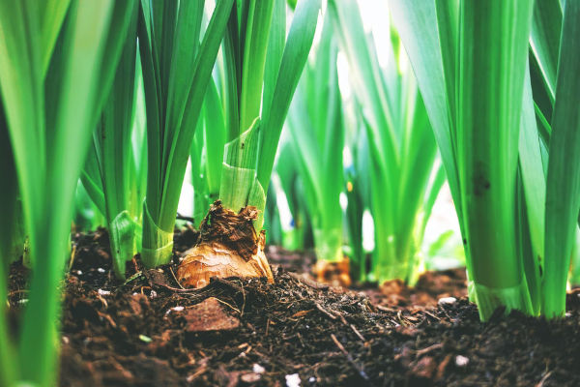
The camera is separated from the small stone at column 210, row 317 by 21.9 cm.
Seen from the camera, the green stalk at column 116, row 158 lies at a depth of 26.2 cm.
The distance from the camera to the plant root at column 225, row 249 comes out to 26.2 cm.
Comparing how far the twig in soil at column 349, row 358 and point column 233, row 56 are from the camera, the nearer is the twig in soil at column 349, row 358.
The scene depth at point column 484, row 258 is 20.7 cm.
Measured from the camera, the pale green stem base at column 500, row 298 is 21.2 cm away.
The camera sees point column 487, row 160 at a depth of 19.8 cm.
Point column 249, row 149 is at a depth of 26.6 cm.
